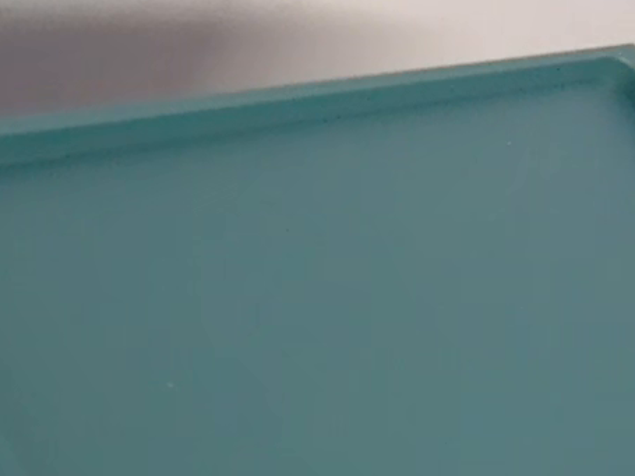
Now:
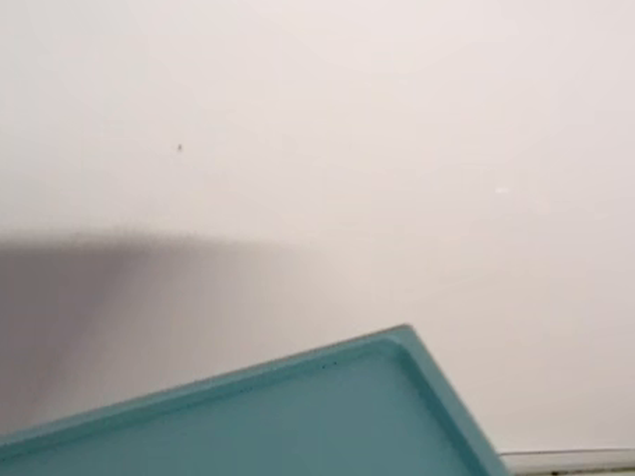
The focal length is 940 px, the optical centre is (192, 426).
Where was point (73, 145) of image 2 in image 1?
out of view
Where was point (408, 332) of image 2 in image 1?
out of view
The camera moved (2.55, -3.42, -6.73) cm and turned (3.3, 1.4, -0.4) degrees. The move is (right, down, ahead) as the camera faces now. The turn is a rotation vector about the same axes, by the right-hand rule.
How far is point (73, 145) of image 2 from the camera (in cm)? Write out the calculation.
In image 1: out of view, so can't triangulate
Depth ≈ 30.2 cm
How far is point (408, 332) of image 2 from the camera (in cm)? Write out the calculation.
In image 1: out of view, so can't triangulate
Depth ≈ 26.7 cm
